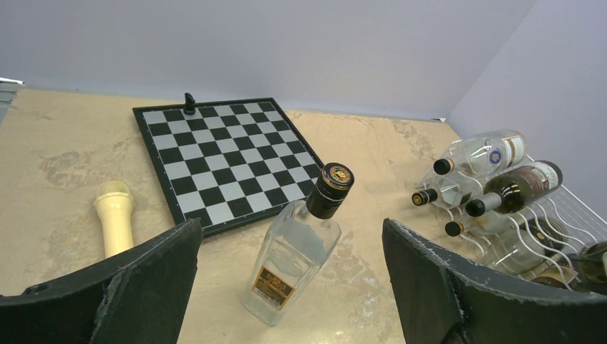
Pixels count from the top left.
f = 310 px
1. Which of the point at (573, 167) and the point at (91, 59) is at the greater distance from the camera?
The point at (573, 167).
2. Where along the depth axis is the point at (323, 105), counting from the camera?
842 millimetres.
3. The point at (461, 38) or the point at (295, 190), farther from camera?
The point at (461, 38).
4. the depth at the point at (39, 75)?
587 millimetres.
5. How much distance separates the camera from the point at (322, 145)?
728 millimetres.
